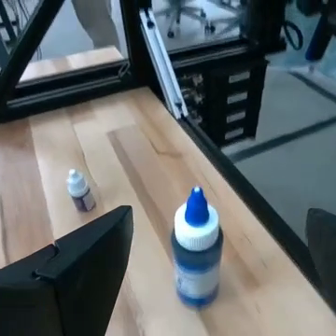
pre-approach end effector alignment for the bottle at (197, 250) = Left: 0.011 m, down: 0.053 m.
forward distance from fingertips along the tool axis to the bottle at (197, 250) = 0.059 m.
